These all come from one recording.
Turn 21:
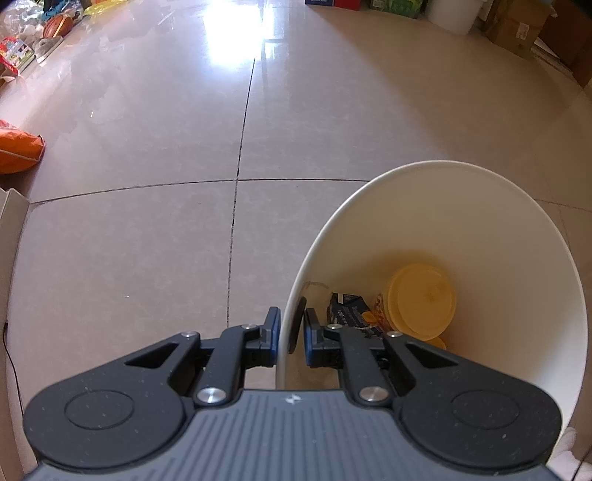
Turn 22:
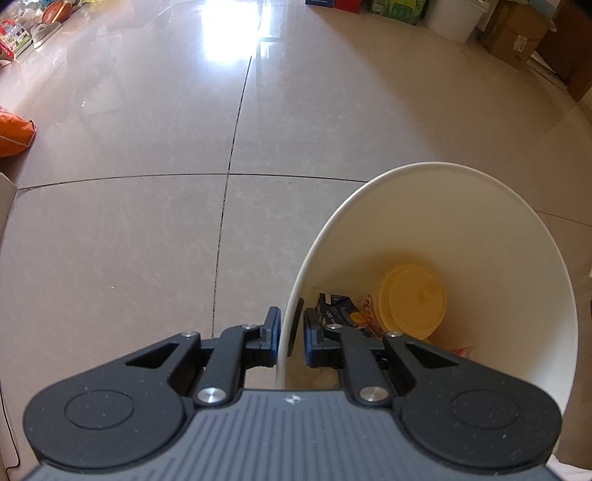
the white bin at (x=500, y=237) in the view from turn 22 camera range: 19 centimetres
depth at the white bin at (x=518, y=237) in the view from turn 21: 18 centimetres
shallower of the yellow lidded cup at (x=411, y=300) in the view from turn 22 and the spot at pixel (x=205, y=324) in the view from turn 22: the yellow lidded cup at (x=411, y=300) in the view from turn 22
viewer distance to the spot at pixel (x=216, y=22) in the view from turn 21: 66 centimetres
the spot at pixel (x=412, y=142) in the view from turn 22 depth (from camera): 53 centimetres
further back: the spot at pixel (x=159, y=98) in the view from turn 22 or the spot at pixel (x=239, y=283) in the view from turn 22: the spot at pixel (x=159, y=98) in the view from turn 22
